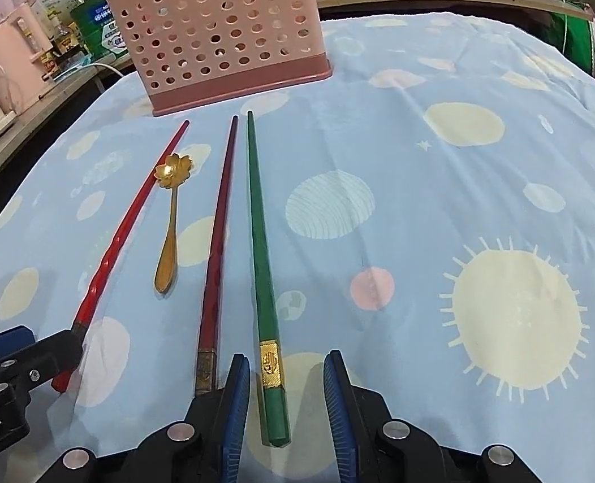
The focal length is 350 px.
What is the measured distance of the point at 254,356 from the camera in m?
0.131

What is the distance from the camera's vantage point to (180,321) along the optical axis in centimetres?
15.0

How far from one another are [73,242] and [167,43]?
19.6 centimetres

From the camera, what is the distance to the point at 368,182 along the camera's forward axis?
0.602ft

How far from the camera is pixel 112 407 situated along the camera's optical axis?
0.413ft

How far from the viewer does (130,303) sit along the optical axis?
0.164 m

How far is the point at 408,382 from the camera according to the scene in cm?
11.1

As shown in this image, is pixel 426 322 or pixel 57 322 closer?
pixel 426 322

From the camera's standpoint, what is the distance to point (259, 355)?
0.430 feet

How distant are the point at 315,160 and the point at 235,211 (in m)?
0.057

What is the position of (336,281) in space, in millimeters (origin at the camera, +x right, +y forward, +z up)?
(17, 147, -17)

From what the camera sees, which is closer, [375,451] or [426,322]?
[375,451]

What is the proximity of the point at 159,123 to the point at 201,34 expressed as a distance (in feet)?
0.313

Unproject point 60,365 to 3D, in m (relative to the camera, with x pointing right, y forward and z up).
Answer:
(-0.111, 0.129, -0.055)

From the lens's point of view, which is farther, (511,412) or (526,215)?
(526,215)

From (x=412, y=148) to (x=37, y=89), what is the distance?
82.6 centimetres

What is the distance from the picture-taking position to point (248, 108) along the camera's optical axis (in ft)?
0.911

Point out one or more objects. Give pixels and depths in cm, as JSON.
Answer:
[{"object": "green chopstick", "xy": [263, 283], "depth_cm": 15.2}, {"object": "basket", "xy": [221, 29], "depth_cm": 26.3}]
